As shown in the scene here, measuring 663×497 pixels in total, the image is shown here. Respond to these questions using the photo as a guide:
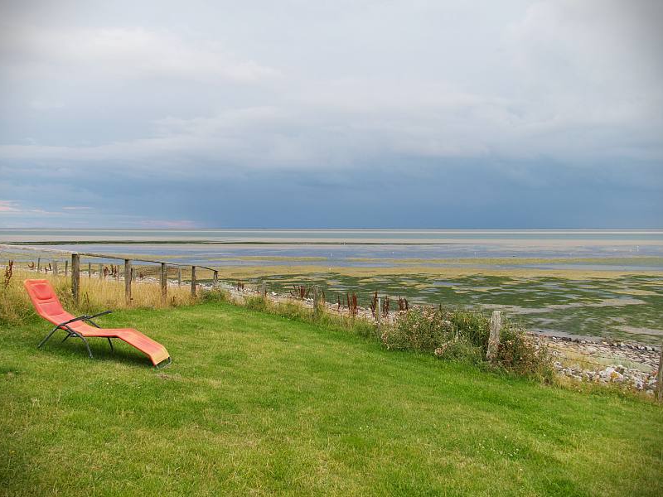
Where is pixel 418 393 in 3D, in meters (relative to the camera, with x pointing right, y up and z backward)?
(1.38, -2.30, -7.94)

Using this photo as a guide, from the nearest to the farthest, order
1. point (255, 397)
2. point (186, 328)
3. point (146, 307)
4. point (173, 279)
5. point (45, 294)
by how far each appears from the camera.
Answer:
point (255, 397), point (45, 294), point (186, 328), point (146, 307), point (173, 279)

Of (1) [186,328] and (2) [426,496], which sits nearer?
(2) [426,496]

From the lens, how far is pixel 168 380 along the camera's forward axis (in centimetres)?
689

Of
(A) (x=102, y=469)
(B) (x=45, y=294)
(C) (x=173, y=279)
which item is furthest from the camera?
(C) (x=173, y=279)

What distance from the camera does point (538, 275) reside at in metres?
38.3

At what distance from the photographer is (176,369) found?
25.2 ft

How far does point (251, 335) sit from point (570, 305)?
1831 centimetres

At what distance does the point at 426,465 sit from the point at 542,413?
3.23 metres

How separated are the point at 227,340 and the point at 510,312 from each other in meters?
14.8

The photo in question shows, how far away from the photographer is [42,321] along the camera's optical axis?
963 cm

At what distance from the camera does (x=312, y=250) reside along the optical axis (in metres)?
78.6

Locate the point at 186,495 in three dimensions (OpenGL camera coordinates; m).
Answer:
(-1.18, -2.02, -4.09)

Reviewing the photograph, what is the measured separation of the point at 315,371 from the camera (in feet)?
28.5

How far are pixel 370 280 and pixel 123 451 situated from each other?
2907cm

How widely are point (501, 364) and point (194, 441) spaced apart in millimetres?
7039

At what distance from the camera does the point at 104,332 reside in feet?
26.5

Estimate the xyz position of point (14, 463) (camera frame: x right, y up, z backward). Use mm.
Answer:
(-2622, -1780, -4139)

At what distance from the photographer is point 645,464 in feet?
18.8

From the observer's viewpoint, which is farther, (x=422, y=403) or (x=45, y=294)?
(x=45, y=294)

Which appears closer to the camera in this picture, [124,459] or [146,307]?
[124,459]

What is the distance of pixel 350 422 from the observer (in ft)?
20.2

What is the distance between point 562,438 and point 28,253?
6777 cm
